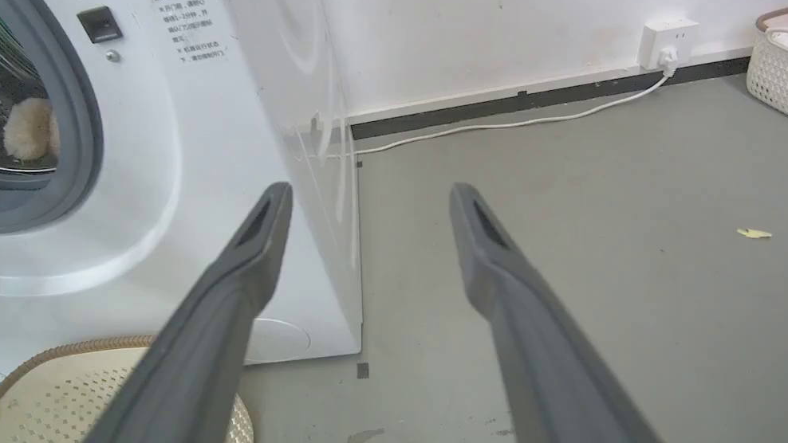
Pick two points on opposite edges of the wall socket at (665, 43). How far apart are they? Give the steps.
Physical size ≈ 11.0 cm
Edge pixels: (640, 38), (692, 49)
Size in the image = sqrt((692 - 640)^2 + (49 - 38)^2) = 53 px
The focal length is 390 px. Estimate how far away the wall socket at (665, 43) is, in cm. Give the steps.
Depth = focal length * physical size / size in the image = 390 * 11.0 / 53 = 80.9 cm
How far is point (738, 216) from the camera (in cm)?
59.0
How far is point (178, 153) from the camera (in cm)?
30.5
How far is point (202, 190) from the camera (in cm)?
32.7
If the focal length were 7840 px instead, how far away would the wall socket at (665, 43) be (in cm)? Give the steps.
Depth = focal length * physical size / size in the image = 7840 * 11.0 / 53 = 1627.2 cm
